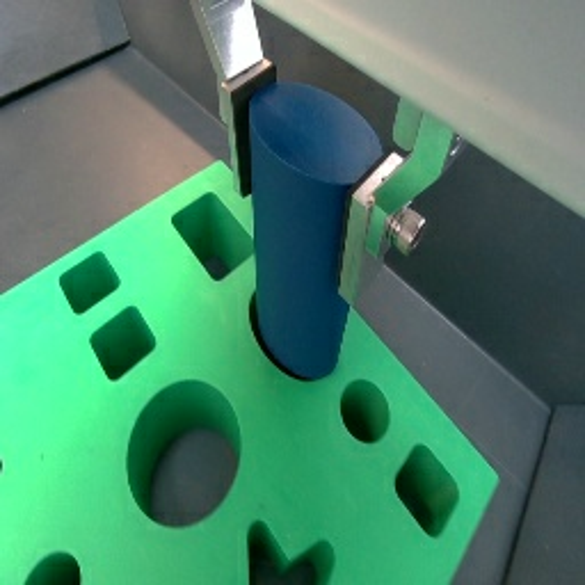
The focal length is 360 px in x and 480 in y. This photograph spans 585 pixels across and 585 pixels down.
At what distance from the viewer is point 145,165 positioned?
1.063 feet

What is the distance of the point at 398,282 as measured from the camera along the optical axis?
0.294 meters

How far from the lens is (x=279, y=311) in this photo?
16.5 centimetres

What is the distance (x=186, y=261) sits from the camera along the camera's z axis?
21.8 centimetres

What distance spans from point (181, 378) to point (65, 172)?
0.220 metres

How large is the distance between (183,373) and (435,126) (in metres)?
0.146

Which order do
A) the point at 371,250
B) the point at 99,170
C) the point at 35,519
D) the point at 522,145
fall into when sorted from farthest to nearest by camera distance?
the point at 99,170 > the point at 35,519 > the point at 371,250 > the point at 522,145

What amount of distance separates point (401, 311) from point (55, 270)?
23.8cm

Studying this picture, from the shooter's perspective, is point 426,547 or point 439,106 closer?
point 439,106

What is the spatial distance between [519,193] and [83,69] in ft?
1.386

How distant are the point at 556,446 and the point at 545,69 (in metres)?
0.243

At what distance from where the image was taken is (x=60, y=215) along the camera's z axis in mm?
288

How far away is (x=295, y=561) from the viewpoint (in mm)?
166

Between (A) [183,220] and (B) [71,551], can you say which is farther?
(A) [183,220]

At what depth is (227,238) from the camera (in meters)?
0.259

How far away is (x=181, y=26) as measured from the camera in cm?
35.5

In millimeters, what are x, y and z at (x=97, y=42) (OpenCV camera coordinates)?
(-207, -206, 388)

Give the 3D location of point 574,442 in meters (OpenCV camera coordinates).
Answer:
(0.186, 0.072, 0.227)

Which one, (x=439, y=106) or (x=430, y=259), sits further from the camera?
(x=430, y=259)

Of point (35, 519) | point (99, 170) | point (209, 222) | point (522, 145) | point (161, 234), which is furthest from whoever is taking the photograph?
point (99, 170)

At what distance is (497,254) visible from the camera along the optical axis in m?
0.246

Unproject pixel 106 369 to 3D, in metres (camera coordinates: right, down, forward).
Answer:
(-0.106, 0.034, 0.209)

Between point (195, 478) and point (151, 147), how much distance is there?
0.236 metres
